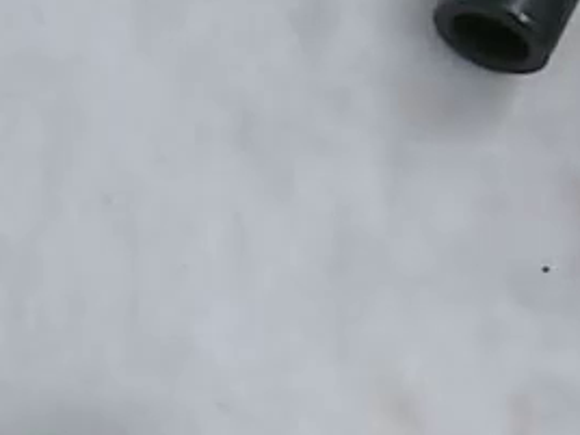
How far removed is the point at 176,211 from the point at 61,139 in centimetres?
2.2

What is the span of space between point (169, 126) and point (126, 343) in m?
0.035

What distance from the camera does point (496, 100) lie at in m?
0.156

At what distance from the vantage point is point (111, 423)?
0.470ft

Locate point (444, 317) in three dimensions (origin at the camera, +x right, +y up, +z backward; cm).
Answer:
(2.3, -1.5, -14.7)

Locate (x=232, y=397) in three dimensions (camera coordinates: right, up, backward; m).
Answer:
(-0.009, -0.027, -0.144)

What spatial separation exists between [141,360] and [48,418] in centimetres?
1.7

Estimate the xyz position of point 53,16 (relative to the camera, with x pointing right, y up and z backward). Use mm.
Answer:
(-38, 32, -161)

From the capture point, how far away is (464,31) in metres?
0.153

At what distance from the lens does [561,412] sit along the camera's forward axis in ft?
0.469

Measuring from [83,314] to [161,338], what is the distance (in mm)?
13

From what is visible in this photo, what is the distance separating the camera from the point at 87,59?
159 millimetres

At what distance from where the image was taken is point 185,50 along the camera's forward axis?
15.9 centimetres

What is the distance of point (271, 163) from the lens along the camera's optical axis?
0.505ft

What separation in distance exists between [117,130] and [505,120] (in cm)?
6.0

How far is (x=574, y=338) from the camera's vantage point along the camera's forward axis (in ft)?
0.478

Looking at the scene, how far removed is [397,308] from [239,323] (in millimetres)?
24

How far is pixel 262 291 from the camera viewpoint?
0.148 meters
